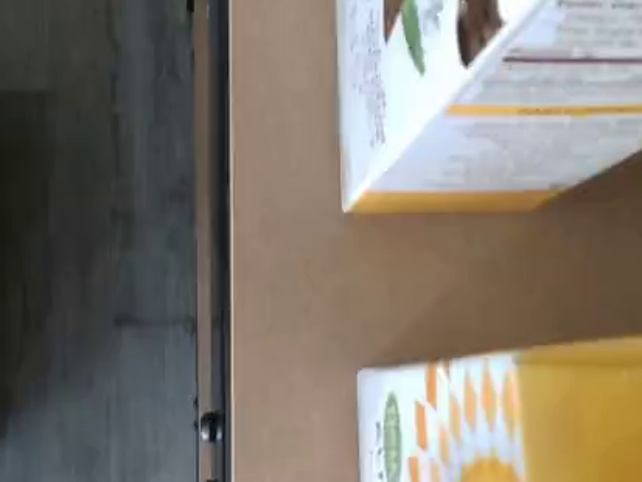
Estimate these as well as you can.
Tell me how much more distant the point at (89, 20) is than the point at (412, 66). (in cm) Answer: By about 81.4 cm.
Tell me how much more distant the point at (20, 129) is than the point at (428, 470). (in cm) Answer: By about 79.1 cm.
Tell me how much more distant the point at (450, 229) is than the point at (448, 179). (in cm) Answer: By about 3.9 cm.
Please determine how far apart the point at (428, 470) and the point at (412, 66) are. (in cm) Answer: That's roughly 7.0 cm.
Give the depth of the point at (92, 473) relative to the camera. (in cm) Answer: It's roughly 90.3 cm from the lens.
